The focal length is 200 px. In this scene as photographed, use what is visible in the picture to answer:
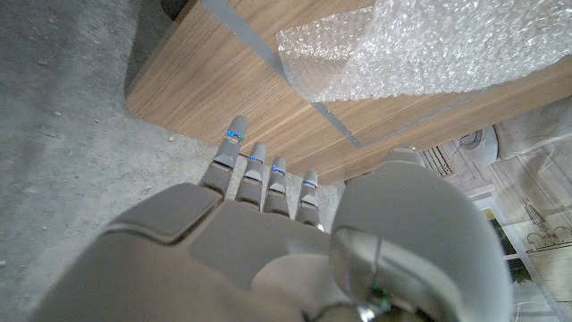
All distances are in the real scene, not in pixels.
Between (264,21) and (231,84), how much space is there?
92mm

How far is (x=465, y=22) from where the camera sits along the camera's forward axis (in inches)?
6.86

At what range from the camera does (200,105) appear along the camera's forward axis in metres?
0.301

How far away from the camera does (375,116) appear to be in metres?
0.427

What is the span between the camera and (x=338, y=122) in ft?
1.364

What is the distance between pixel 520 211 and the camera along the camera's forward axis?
21.59 inches

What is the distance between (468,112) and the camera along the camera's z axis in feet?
1.644

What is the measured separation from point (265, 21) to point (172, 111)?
0.612 ft

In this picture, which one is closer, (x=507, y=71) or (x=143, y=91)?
(x=507, y=71)

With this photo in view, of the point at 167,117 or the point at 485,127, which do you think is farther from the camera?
the point at 485,127

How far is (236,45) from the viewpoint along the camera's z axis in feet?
0.762

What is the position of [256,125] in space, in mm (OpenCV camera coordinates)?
(-63, -73, 371)

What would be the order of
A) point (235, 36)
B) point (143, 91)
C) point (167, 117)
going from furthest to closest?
point (167, 117)
point (143, 91)
point (235, 36)

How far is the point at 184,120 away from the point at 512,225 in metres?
0.854

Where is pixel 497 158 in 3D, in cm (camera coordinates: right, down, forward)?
(62.0, -2.5, 59.3)

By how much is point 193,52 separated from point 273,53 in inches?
3.72

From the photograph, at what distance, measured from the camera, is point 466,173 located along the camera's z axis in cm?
62.8

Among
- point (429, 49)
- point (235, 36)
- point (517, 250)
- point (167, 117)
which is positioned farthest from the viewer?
point (517, 250)

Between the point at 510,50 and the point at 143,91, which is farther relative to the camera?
the point at 143,91

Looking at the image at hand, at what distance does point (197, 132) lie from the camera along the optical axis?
13.99 inches

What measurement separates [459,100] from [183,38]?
54.4 centimetres

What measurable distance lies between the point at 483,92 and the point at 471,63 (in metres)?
0.343

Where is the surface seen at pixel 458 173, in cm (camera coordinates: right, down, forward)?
(54.3, 1.5, 64.0)
